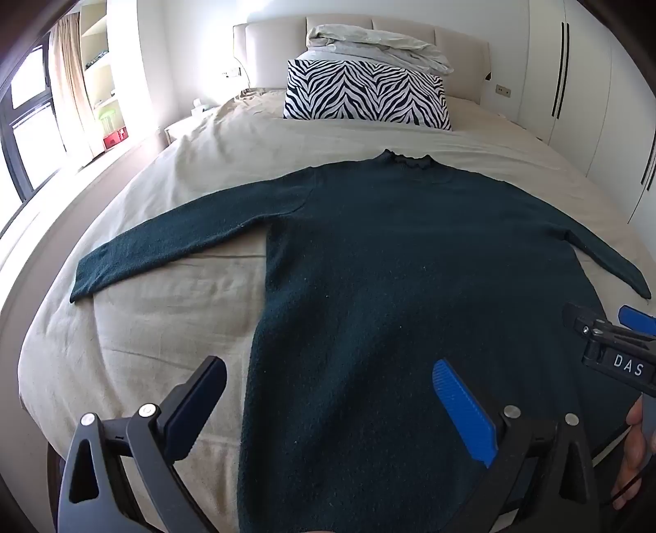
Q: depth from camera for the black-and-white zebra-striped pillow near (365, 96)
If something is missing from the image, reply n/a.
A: 29 inches
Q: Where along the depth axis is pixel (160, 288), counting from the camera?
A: 11 inches
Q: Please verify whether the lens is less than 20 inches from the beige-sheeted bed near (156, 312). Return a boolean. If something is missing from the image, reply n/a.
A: true
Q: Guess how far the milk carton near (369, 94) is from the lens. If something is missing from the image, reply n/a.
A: n/a
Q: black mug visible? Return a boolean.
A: false
